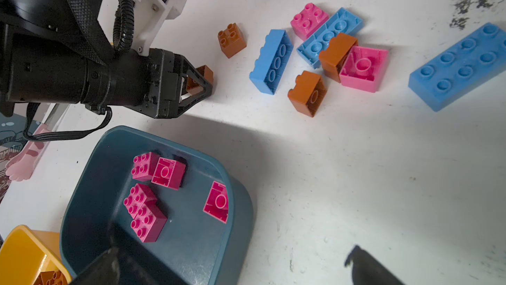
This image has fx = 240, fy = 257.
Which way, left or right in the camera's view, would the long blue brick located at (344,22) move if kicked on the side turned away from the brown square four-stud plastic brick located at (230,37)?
left

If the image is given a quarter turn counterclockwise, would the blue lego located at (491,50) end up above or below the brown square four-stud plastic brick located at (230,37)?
above

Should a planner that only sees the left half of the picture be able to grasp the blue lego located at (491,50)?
no

